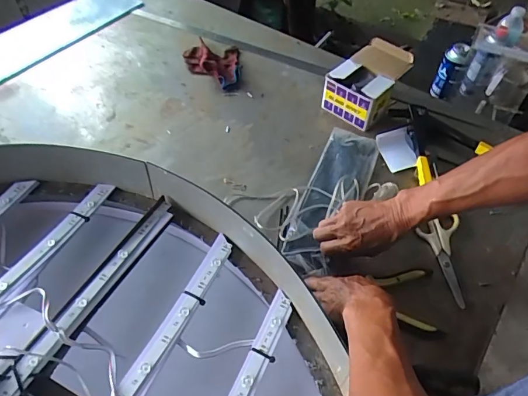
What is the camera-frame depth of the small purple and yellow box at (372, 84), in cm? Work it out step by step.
Edge pixels: (387, 41), (340, 119)
True size across the line of sight ≈ 18.9 cm
Size in pixels = √((387 - 340)² + (119 - 41)²) = 91 px
Focal length ≈ 420 px
Distance from the camera = focal length × true size / size in pixels = 420 × 18.9 / 91 = 87.2 cm
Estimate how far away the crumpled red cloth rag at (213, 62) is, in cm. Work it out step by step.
Edge pixels: (183, 52), (239, 81)
True size across the line of sight ≈ 14.3 cm
Size in pixels = √((239 - 183)² + (81 - 52)²) = 63 px
Distance from the camera = focal length × true size / size in pixels = 420 × 14.3 / 63 = 95.3 cm
